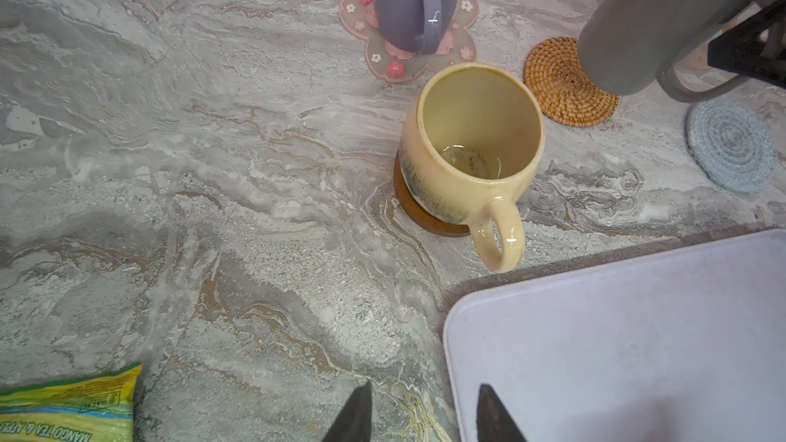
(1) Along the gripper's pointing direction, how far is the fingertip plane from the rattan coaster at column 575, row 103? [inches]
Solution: 11.0
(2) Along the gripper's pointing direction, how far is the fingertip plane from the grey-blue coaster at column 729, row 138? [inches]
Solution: 10.8
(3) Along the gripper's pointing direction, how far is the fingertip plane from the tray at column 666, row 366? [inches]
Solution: 4.7
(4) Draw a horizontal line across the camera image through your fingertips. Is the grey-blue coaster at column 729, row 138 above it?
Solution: yes
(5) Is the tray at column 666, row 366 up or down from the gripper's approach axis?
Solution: down
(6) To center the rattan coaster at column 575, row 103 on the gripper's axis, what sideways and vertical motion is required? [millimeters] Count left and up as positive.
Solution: -160, 56
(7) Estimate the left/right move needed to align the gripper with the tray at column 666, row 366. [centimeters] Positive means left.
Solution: -21.1
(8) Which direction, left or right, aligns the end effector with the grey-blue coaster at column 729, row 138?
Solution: right
